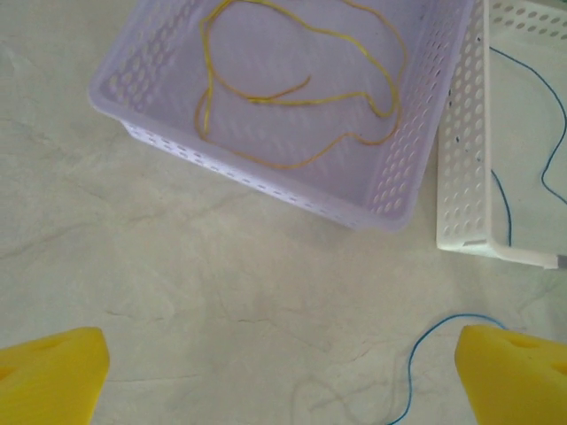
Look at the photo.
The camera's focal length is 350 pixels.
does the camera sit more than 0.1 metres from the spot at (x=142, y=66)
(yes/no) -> Yes
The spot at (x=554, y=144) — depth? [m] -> 0.396 metres
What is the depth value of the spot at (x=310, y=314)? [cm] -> 31.8 centimetres
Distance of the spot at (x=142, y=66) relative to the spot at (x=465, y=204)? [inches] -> 12.0 inches
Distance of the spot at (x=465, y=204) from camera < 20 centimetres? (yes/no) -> No
